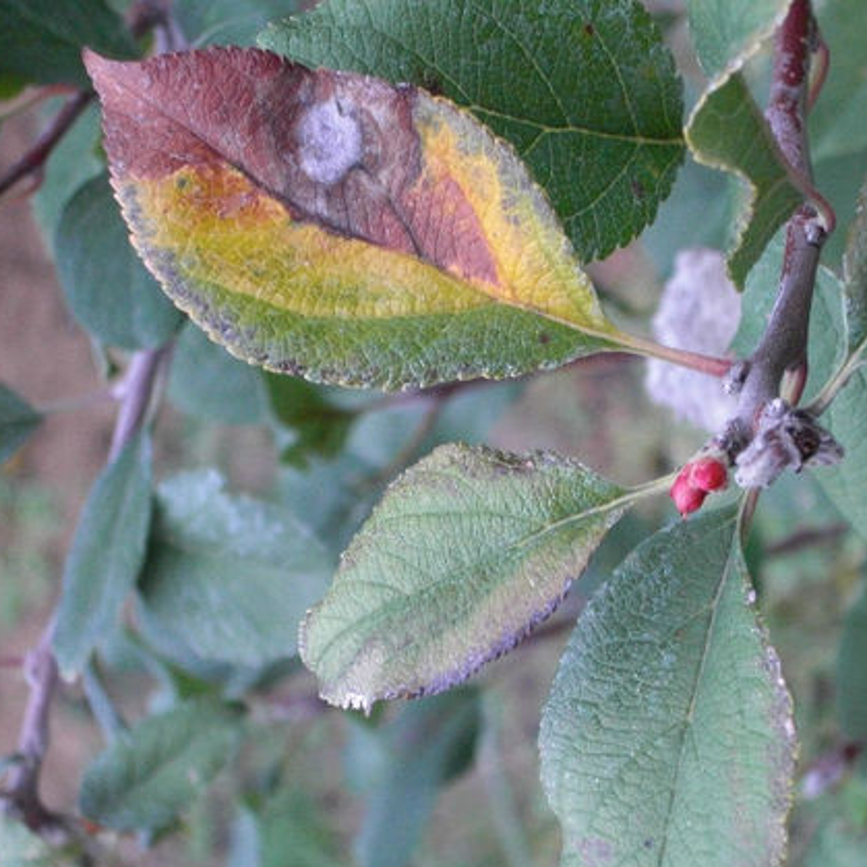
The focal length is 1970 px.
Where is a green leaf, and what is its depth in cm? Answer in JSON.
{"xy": [342, 224], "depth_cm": 23.7}
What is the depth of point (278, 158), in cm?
23.3
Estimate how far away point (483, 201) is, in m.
0.234
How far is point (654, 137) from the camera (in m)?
0.258
